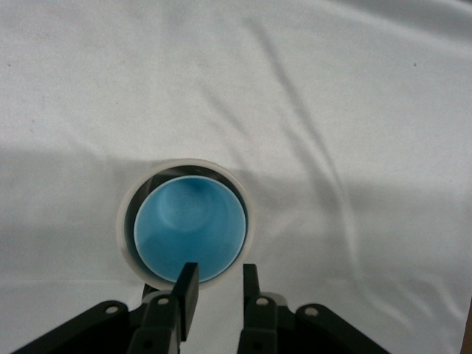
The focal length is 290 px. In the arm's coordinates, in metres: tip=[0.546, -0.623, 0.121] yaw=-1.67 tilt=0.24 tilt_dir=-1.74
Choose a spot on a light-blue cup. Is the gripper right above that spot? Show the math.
Light-blue cup: pixel (186, 213)
Where the gripper would land: (203, 242)
Gap right in the image ~ -0.012 m
Gap up in the image ~ 0.020 m
Image right, in the arm's axes = (cos(yaw), sin(yaw)) = (cos(-1.67), sin(-1.67)) = (-0.099, -0.995)
Image up, in the arm's axes = (-sin(yaw), cos(yaw)) = (0.995, -0.099)
Move = gap right * image right + gap up * image up = -0.012 * (-0.099, -0.995) + 0.020 * (0.995, -0.099) = (0.021, 0.010) m
Goal = tip + move = (0.546, -0.623) + (0.021, 0.010) = (0.567, -0.613) m
Distance to move = sqrt(0.021**2 + 0.010**2) = 0.023 m
Lined up (within 0.02 m)? 0.023 >= 0.02, so no
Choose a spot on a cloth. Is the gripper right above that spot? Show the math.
Cloth: pixel (333, 105)
Where the gripper would land: (203, 242)
Gap right in the image ~ 0.146 m
Gap up in the image ~ 0.125 m
Image right, in the arm's axes = (cos(yaw), sin(yaw)) = (cos(-1.67), sin(-1.67)) = (-0.099, -0.995)
Image up, in the arm's axes = (-sin(yaw), cos(yaw)) = (0.995, -0.099)
Move = gap right * image right + gap up * image up = 0.146 * (-0.099, -0.995) + 0.125 * (0.995, -0.099) = (0.110, -0.158) m
Goal = tip + move = (0.546, -0.623) + (0.110, -0.158) = (0.656, -0.781) m
Distance to move = sqrt(0.110**2 + (-0.158)**2) = 0.193 m
Lined up (within 0.02 m)? 0.193 >= 0.02, so no
